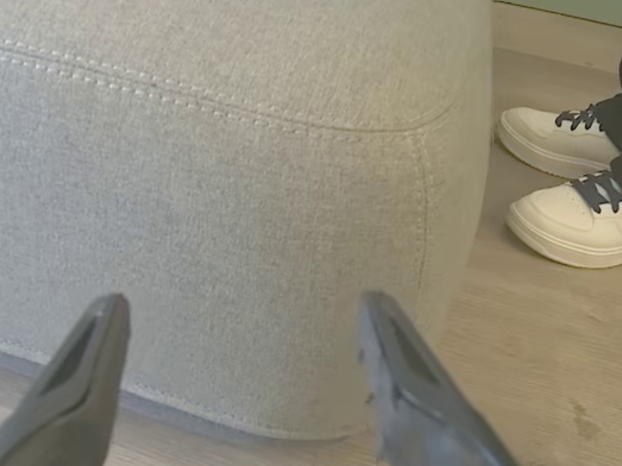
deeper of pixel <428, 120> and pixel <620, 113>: pixel <620, 113>
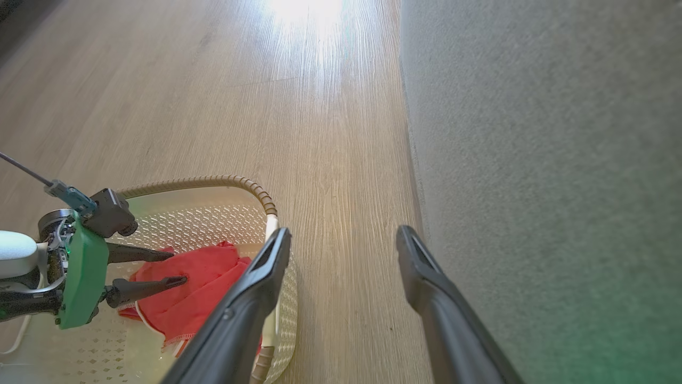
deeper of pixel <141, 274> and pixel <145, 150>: pixel <145, 150>
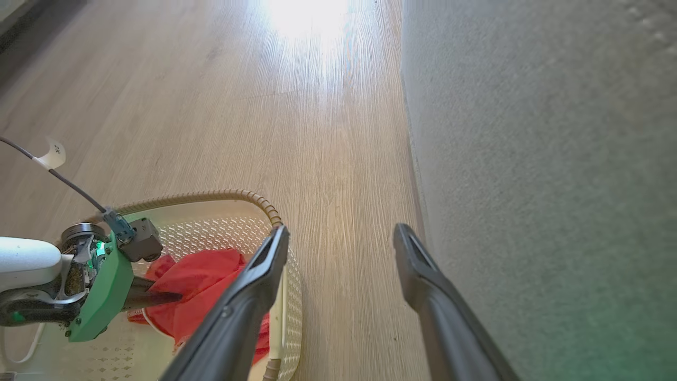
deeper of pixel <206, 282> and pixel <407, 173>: pixel <407, 173>
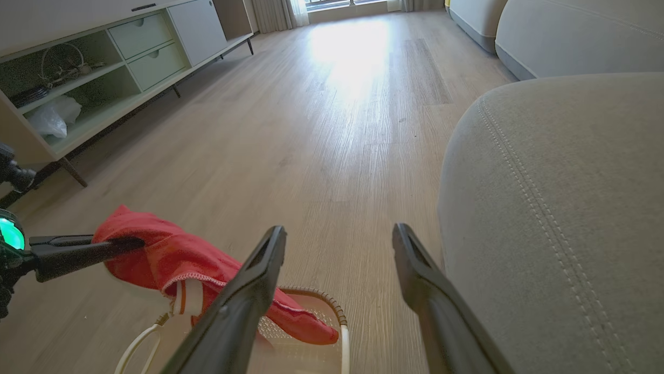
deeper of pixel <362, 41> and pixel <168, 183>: pixel <362, 41>
